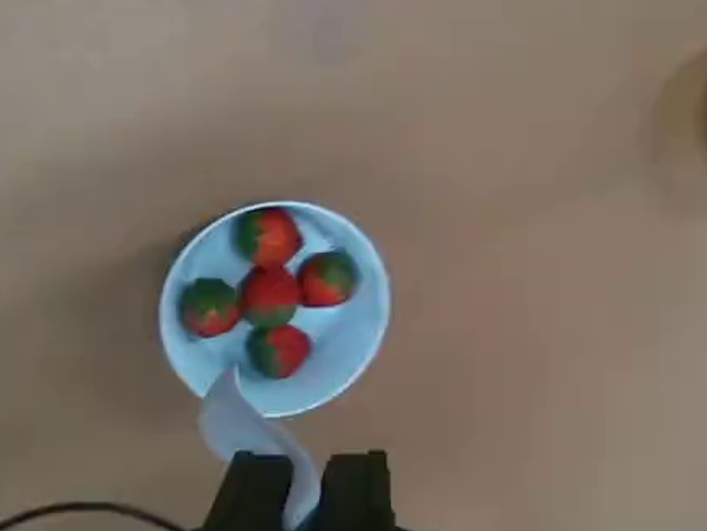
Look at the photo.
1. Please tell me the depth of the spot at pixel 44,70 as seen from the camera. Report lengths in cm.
Maybe 31 cm.
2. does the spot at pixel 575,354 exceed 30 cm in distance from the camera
yep
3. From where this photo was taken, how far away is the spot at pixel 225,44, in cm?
About 33 cm.
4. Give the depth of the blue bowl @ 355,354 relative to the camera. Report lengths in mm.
Maybe 355 mm.
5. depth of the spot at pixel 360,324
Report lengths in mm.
358 mm, roughly.
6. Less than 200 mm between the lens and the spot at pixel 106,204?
nope
